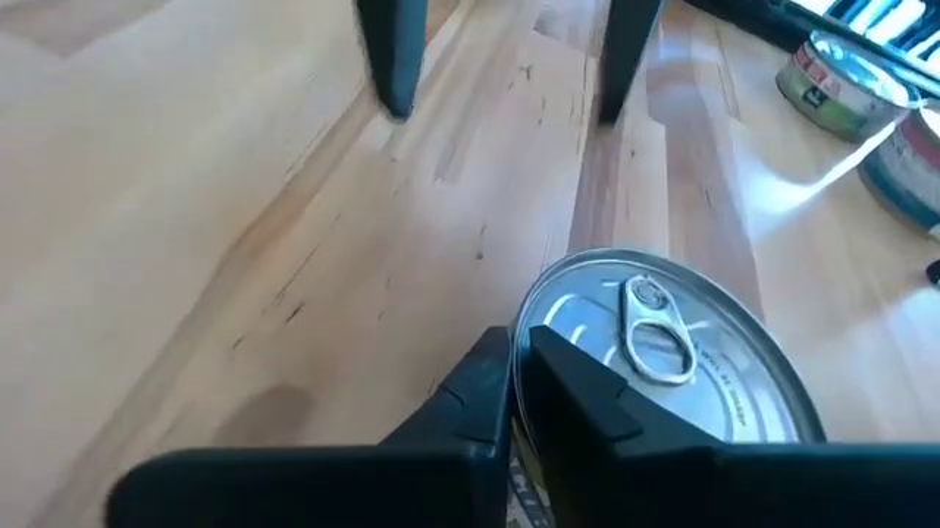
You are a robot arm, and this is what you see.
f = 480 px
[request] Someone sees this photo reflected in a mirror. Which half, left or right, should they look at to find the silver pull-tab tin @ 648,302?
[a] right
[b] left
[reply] b
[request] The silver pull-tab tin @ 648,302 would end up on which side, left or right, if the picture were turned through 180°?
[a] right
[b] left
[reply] b
